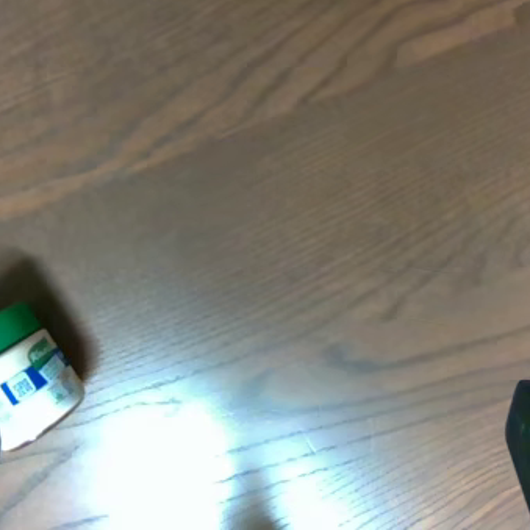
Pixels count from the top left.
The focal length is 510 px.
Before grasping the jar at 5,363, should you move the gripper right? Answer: No.
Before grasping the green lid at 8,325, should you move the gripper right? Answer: No.
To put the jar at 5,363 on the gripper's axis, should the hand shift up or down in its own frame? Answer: In the gripper frame, the vertical direction toward the jar at 5,363 is down.
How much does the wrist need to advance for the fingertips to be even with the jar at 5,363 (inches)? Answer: About 7.4 inches, forward only.
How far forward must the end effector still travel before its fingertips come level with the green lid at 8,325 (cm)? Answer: 21.3 centimeters or so.
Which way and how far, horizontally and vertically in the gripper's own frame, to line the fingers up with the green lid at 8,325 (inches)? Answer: It's 6.2 inches to the left and 4.6 inches down in the gripper's frame.
